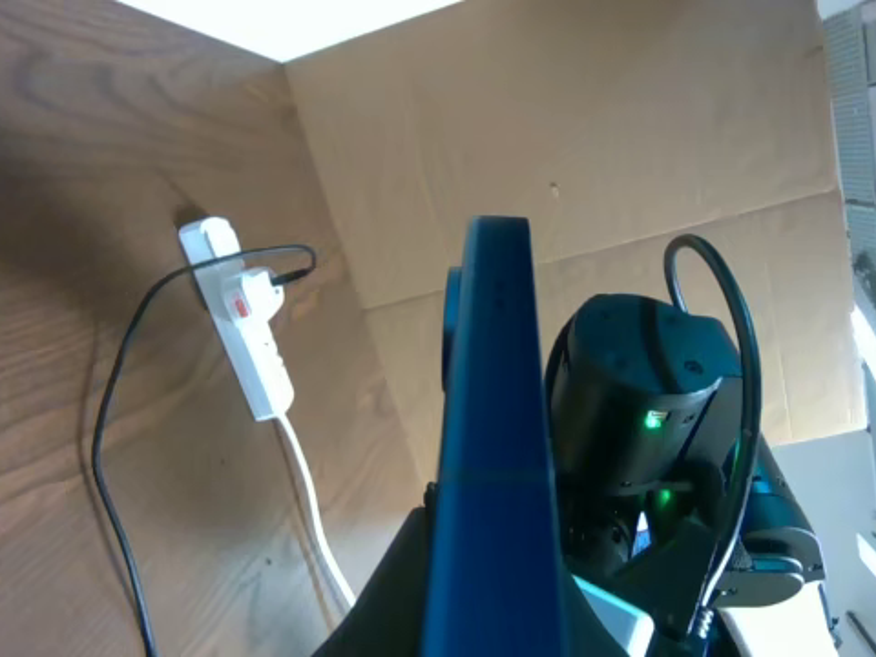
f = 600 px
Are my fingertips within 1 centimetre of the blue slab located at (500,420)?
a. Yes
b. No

b. No

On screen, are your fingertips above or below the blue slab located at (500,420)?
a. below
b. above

a. below

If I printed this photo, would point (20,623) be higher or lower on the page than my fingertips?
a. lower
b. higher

a. lower

